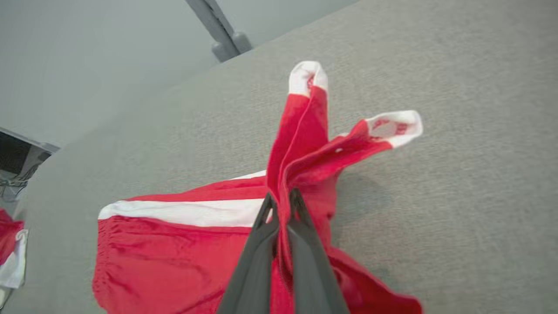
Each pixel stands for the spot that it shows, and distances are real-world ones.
The distance from the spot at pixel (496,291) to the spot at pixel (438,145) is 11 cm.
Judging by eye, the spot at pixel (134,133) is 37 cm from the camera.
Out of the spot at pixel (496,291) and the spot at pixel (396,94), the one further from the camera is the spot at pixel (396,94).
Measured from the camera, the spot at pixel (458,74) is 19 cm away.
The camera is separated from the spot at pixel (493,196) by 15 cm.
From the camera's viewpoint, the closer of the spot at pixel (438,145) and the spot at pixel (464,273) is the spot at pixel (464,273).
Measured point to point, the spot at pixel (493,196) and the spot at pixel (464,273) are 6 cm apart.
distance from the spot at pixel (458,74) to the spot at pixel (134,133) is roughly 46 cm
